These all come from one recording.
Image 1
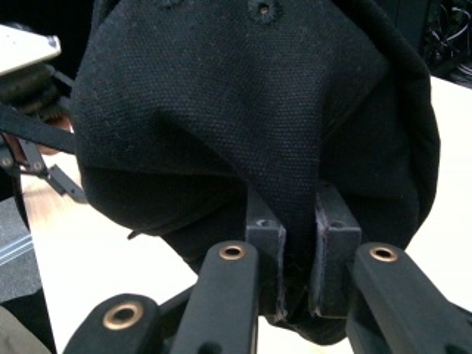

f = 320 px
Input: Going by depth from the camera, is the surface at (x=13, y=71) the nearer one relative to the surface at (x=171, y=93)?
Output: Nope
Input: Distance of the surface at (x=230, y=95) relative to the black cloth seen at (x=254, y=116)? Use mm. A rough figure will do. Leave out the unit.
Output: 8
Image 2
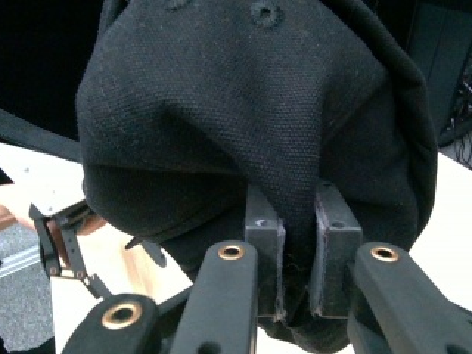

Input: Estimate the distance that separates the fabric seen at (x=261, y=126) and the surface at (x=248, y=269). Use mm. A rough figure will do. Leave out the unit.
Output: 34
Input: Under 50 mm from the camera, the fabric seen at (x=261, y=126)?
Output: Nope
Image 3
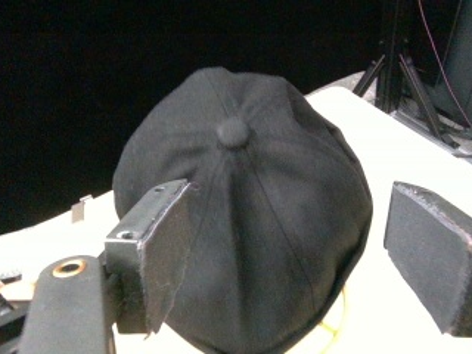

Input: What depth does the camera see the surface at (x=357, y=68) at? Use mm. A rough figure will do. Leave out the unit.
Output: 1376
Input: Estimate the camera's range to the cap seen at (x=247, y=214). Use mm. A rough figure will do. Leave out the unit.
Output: 163
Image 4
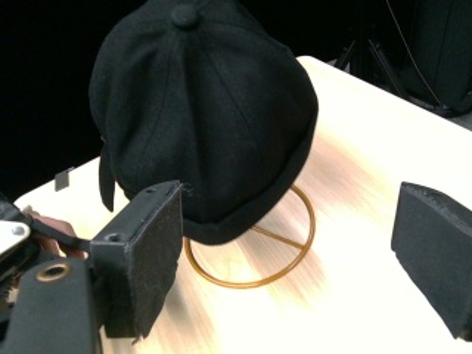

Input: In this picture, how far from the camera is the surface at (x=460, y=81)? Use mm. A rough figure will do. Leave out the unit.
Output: 1171
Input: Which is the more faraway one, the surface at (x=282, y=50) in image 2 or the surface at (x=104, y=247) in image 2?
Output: surface at (x=104, y=247) in image 2
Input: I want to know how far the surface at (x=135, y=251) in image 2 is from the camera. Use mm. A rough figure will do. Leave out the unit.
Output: 460
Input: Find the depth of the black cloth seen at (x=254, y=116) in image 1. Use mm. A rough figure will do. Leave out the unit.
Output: 77
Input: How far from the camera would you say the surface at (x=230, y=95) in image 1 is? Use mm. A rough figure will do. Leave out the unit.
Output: 75
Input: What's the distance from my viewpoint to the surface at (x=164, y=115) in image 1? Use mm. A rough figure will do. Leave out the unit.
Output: 77
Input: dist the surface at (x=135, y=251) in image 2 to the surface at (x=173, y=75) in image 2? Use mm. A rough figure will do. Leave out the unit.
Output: 424
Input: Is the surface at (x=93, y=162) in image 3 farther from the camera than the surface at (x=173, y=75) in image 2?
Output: Yep
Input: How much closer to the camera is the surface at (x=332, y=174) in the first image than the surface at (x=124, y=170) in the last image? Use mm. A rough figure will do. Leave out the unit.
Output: 105
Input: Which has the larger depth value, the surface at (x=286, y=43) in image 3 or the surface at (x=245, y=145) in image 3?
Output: surface at (x=286, y=43) in image 3
